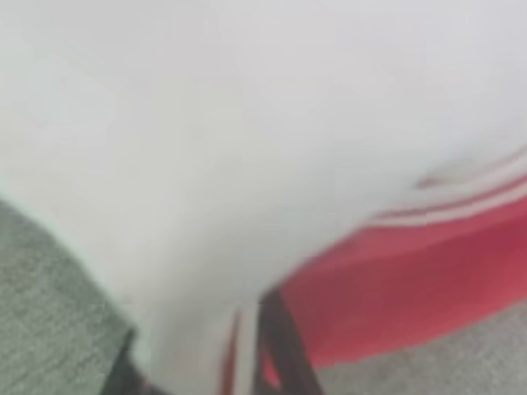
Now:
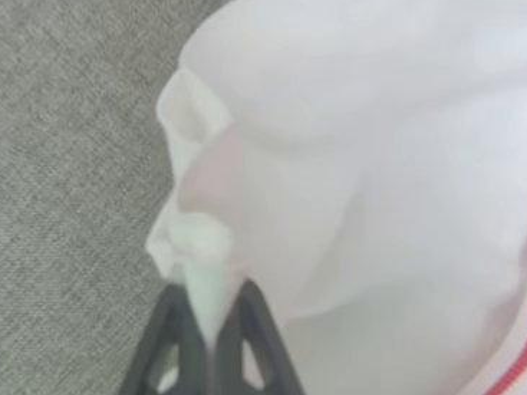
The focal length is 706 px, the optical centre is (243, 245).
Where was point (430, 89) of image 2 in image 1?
out of view
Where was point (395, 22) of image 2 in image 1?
out of view
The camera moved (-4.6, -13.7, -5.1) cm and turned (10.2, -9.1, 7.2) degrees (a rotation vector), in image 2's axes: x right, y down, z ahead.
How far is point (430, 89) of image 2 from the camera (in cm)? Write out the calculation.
In image 1: out of view, so can't triangulate
Depth ≈ 15.2 cm
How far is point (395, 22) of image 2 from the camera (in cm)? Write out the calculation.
In image 1: out of view, so can't triangulate
Depth ≈ 15.3 cm
